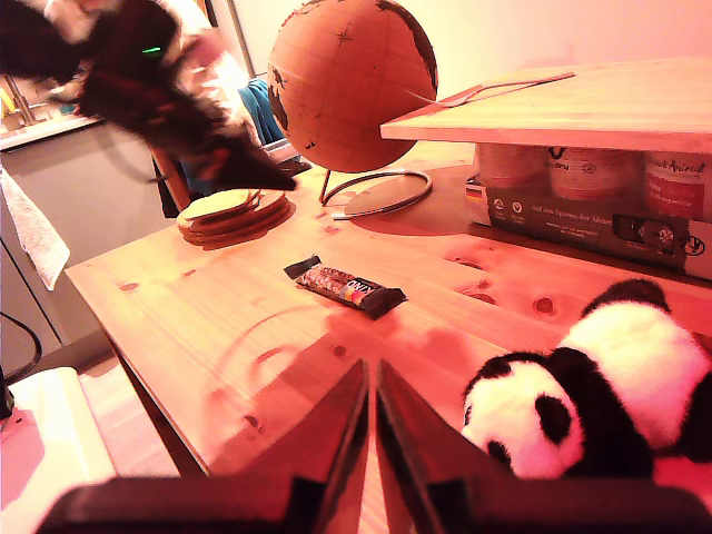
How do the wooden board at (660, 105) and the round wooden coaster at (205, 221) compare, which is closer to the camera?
the wooden board
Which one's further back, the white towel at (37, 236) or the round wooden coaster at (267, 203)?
the white towel
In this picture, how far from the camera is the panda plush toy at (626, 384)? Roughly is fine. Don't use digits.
twenty-nine centimetres
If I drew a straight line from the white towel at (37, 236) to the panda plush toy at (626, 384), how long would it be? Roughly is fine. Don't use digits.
one hundred ninety-eight centimetres
